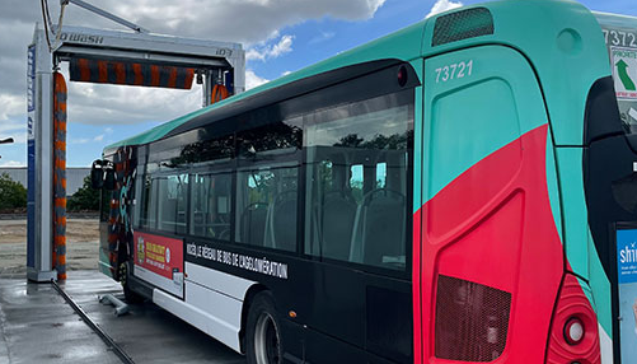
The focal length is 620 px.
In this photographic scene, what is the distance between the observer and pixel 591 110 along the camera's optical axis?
2.93m

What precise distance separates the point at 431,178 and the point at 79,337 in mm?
6863

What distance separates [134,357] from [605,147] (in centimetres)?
624

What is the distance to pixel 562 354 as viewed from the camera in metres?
2.81

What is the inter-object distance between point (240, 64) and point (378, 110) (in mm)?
12159

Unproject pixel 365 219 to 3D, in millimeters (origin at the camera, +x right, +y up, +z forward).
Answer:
(317, -254, 4204)

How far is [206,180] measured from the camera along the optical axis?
7092 mm

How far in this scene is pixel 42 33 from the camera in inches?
562

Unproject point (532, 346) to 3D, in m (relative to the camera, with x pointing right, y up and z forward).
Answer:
(0.98, -0.75, 2.87)

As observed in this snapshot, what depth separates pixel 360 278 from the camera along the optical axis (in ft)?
13.7

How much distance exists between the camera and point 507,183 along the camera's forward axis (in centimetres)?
302

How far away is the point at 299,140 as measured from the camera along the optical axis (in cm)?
511

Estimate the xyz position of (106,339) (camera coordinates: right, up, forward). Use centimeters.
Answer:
(-292, -216, 837)

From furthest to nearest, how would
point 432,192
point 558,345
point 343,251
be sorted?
point 343,251 → point 432,192 → point 558,345

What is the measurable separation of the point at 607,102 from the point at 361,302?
1.99 metres

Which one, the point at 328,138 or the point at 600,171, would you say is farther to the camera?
the point at 328,138

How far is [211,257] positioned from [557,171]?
4694 mm

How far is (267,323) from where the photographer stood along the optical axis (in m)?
5.83

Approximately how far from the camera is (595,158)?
2901 millimetres

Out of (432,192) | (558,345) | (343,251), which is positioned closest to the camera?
(558,345)

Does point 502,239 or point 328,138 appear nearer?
point 502,239

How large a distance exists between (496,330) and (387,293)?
3.07 feet

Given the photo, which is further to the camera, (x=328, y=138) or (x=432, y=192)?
(x=328, y=138)
